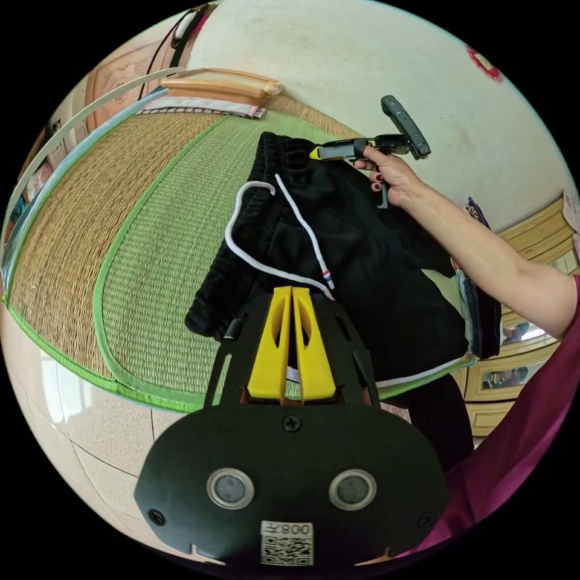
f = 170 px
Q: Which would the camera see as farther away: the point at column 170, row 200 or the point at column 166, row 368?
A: point at column 170, row 200
